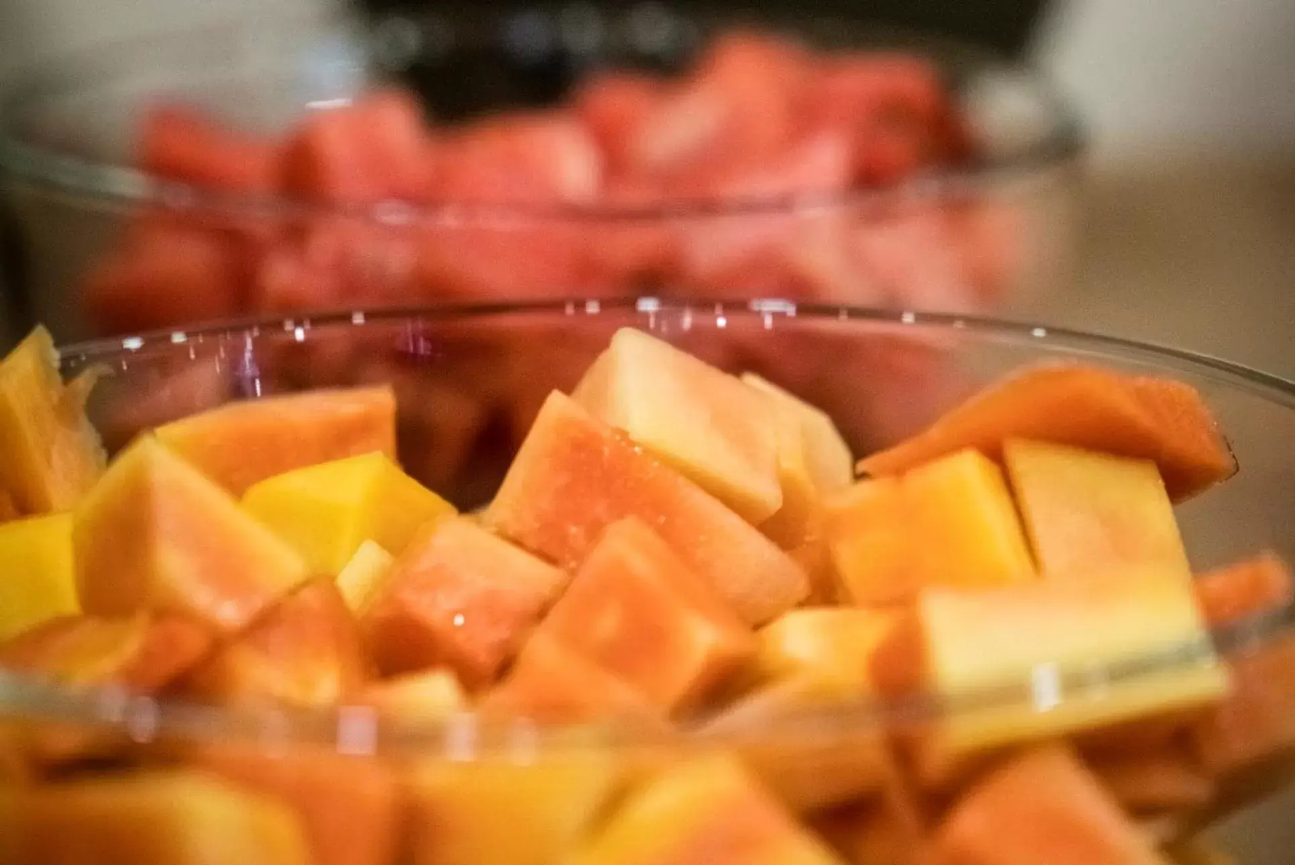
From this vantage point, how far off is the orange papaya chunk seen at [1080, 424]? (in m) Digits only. 0.303
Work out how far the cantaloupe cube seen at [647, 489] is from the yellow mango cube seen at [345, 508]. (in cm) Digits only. 4.6
